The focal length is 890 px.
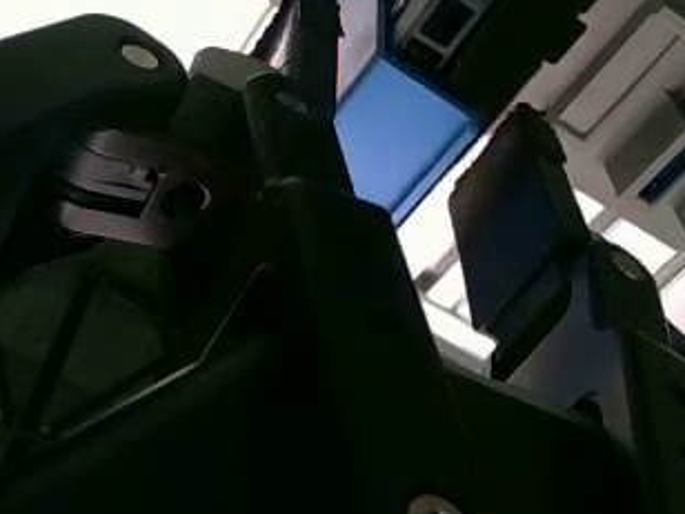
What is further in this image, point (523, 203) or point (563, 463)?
point (523, 203)

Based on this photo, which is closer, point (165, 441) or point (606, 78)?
point (165, 441)

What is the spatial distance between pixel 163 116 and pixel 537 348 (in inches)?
2.28

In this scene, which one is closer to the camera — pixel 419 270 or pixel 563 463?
pixel 563 463

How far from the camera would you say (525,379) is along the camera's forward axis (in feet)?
0.385

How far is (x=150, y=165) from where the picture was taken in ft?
0.332

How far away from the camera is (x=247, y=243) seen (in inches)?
3.85

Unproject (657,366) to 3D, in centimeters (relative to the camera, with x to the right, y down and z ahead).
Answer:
(3.4, 1.2, 9.6)

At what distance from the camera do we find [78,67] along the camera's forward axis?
0.097 m

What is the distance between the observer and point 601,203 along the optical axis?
33.6 cm

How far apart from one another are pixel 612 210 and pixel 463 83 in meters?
0.210

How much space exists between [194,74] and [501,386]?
0.179 ft

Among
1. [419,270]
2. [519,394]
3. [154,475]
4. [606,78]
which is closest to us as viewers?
[154,475]

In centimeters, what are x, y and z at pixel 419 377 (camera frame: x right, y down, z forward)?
(0.7, 1.0, 7.8)

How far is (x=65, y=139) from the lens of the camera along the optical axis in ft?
0.304

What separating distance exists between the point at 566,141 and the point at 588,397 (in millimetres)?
222

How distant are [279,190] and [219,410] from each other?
2.7 cm

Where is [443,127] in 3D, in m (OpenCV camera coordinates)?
(0.017, -0.021, 0.145)

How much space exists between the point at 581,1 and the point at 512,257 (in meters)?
0.042

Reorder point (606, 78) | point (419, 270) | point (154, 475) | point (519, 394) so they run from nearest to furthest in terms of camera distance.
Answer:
1. point (154, 475)
2. point (519, 394)
3. point (606, 78)
4. point (419, 270)

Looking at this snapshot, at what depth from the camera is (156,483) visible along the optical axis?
6.8cm

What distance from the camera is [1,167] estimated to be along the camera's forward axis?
8.5cm

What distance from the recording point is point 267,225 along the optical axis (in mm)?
93
